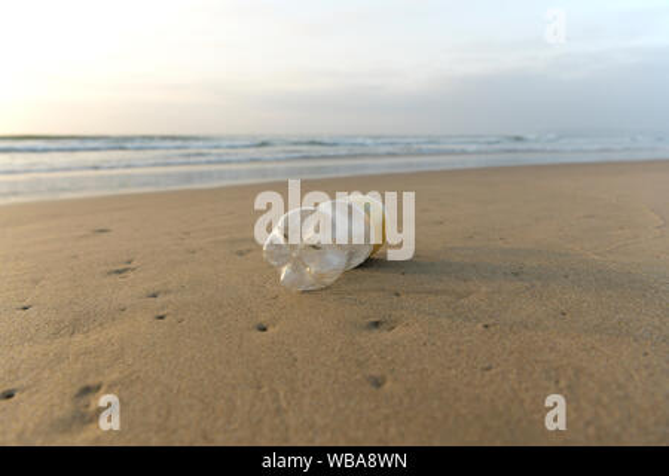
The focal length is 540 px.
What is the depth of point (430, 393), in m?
0.30
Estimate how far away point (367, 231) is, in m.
0.45
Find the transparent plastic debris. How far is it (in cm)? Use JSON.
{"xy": [324, 241], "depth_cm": 44.3}
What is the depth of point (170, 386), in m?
0.31
